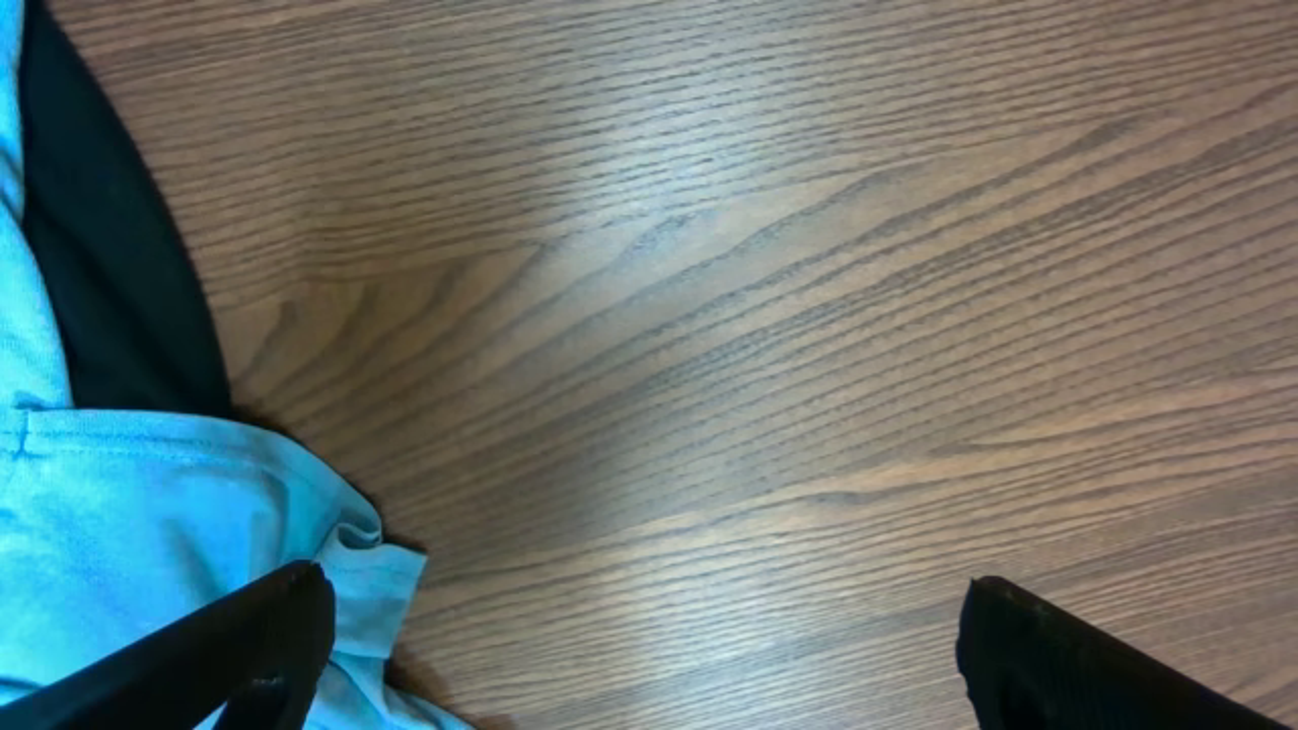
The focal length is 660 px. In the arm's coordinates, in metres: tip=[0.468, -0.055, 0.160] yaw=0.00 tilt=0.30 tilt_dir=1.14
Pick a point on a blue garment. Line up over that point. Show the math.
Blue garment: pixel (165, 503)
Going straight down, the gripper lands at: (594, 377)
Error right in the image ≈ -0.145 m
Error up in the image ≈ -0.035 m
Image right, in the arm's axes = (cos(yaw), sin(yaw)) = (cos(0.00), sin(0.00)) = (1.000, 0.000)
Image up, in the arm's axes = (-sin(yaw), cos(yaw)) = (0.000, 1.000)
Move = error right * image right + error up * image up = -0.145 * (1.000, 0.000) + (-0.035) * (0.000, 1.000) = (-0.145, -0.035) m
Goal = tip + move = (0.468, -0.055) + (-0.145, -0.035) = (0.323, -0.090) m
Distance to move = sqrt((-0.145)^2 + (-0.035)^2) = 0.149 m
Lined up to begin with (within 0.02 m)? 0.149 >= 0.02, so no
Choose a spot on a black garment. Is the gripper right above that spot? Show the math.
Black garment: pixel (132, 315)
Going straight down, the gripper lands at: (594, 377)
Error right in the image ≈ -0.156 m
Error up in the image ≈ 0.027 m
Image right, in the arm's axes = (cos(yaw), sin(yaw)) = (cos(0.00), sin(0.00)) = (1.000, 0.000)
Image up, in the arm's axes = (-sin(yaw), cos(yaw)) = (0.000, 1.000)
Move = error right * image right + error up * image up = -0.156 * (1.000, 0.000) + 0.027 * (0.000, 1.000) = (-0.156, 0.027) m
Goal = tip + move = (0.468, -0.055) + (-0.156, 0.027) = (0.312, -0.028) m
Distance to move = sqrt((-0.156)^2 + 0.027^2) = 0.158 m
Lined up (within 0.02 m)? 0.158 >= 0.02, so no
